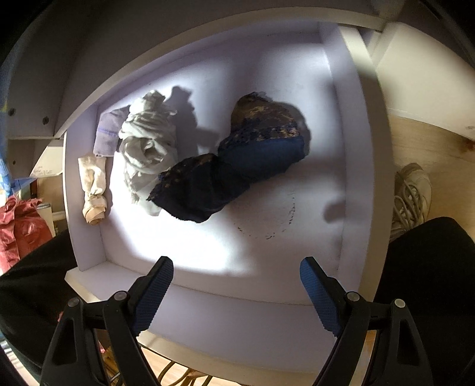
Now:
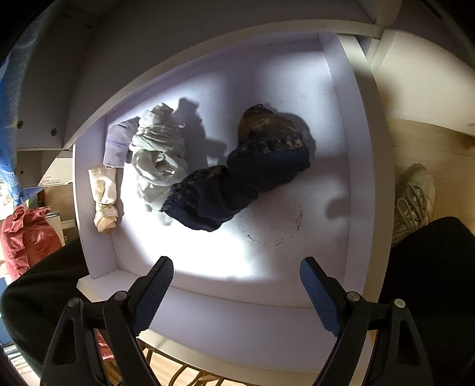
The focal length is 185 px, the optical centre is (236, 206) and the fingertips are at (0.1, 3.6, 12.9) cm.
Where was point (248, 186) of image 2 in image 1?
[239, 176]
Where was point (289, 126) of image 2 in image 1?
[284, 115]
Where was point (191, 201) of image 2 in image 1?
[180, 190]
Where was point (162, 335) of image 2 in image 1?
[154, 333]
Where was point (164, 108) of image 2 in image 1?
[156, 95]
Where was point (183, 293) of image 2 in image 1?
[173, 288]
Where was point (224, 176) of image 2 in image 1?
[214, 165]
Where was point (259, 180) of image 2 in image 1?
[251, 169]
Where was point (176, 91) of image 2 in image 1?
[170, 79]
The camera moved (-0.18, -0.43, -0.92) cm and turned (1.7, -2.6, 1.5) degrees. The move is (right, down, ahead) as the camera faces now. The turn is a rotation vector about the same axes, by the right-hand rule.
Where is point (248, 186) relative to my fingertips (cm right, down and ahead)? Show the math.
Same point in image 1: (239, 176)
Lens distortion: small
With the camera's turn undone = (239, 176) rotated by (-1.7, 2.6, -1.5) degrees = (247, 181)
Parallax in y = 181 − 186 = -5 px, too small to triangulate
Depth ≈ 18.8 cm
Right of the camera = (x − centre x) × depth / focal length = (248 − 236) × 18.8 / 185 = 1.2 cm
Down from the camera = (y − centre y) × depth / focal length = (186 − 206) × 18.8 / 185 = -2.0 cm
Offset = (right, down, depth) − fingertips = (1.2, -2.0, 18.8) − (0.1, 3.6, 12.9) = (1.1, -5.6, 5.9) cm
If I closed now, would that point be between the fingertips? no
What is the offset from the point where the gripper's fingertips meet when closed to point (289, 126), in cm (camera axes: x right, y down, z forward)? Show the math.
Same point in image 1: (284, 115)
Lens distortion: too large to triangulate
Depth ≈ 16.7 cm
Right of the camera ≈ 5.3 cm
Down from the camera ≈ -8.0 cm
Offset = (right, down, depth) − fingertips = (5.3, -8.0, 16.7) − (0.1, 3.6, 12.9) = (5.2, -11.6, 3.8) cm
If I closed now, would that point be between the fingertips? no
